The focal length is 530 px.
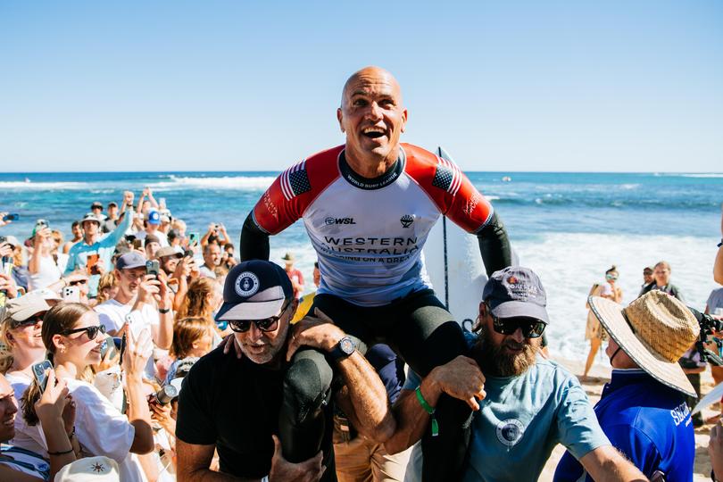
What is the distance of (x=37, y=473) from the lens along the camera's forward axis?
2531mm

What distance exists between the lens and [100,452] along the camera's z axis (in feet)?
9.19

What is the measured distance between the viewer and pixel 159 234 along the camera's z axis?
29.0 feet

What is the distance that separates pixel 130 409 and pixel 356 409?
1.48 meters

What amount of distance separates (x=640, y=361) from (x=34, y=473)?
294 cm

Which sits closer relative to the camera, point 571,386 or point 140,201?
point 571,386

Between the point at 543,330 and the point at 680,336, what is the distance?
76 centimetres

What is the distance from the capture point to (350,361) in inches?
92.8

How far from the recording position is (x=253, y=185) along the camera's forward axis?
64.8 metres

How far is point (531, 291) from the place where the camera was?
7.86 ft

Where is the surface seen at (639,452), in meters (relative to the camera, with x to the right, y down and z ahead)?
(1.20, 0.91, 2.27)

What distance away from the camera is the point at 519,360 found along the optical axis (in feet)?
7.70

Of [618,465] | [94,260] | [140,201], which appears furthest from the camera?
[140,201]

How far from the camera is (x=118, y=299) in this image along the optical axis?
5250 mm

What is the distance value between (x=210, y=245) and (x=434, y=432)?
7.03 meters

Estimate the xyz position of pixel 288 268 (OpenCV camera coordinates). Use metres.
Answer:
(-1.23, 0.46, 8.92)

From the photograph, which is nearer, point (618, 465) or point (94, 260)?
point (618, 465)

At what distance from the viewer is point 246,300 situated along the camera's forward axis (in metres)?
2.42

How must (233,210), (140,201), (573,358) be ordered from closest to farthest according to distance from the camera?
(573,358) < (140,201) < (233,210)

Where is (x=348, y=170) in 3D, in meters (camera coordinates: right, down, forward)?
(-0.07, -0.37, 2.76)

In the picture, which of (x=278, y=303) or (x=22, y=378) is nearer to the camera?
(x=278, y=303)

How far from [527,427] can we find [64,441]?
2.18m

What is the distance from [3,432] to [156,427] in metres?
1.19
